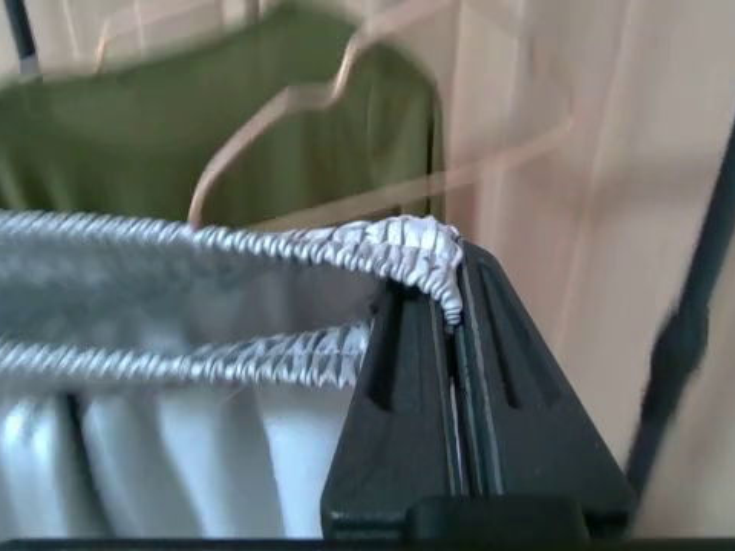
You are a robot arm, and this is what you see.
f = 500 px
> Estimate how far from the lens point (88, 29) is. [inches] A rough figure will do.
About 25 in.
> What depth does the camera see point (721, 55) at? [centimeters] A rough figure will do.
Roughly 43 cm.
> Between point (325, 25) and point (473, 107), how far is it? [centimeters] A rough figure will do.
Approximately 18 cm.
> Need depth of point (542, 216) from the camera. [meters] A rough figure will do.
It's 0.57 m away.
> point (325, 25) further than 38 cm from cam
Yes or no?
Yes
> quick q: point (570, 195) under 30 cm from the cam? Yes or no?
No
